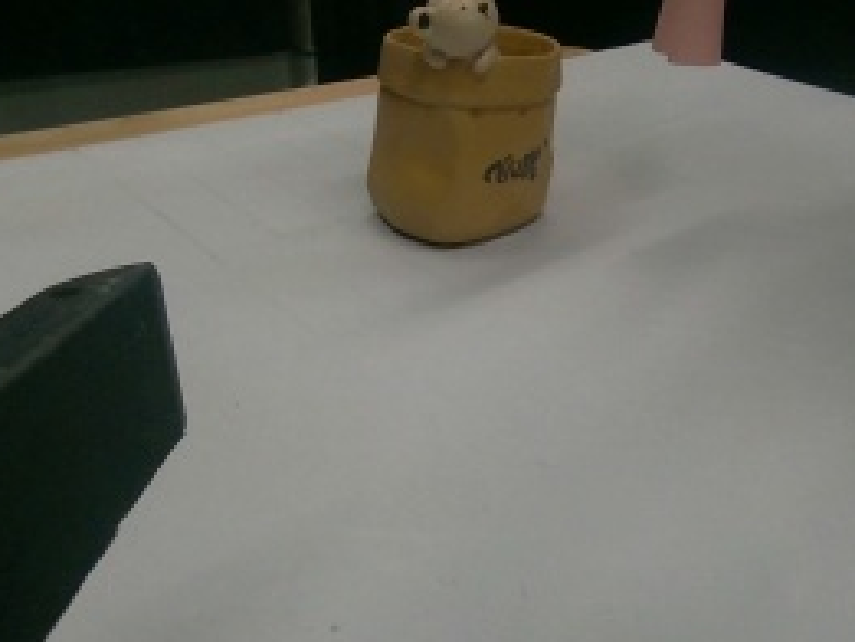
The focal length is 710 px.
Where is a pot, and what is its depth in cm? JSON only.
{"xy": [463, 135], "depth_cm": 28.5}
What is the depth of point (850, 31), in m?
0.657
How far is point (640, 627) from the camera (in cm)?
16.2
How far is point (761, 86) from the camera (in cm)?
59.3
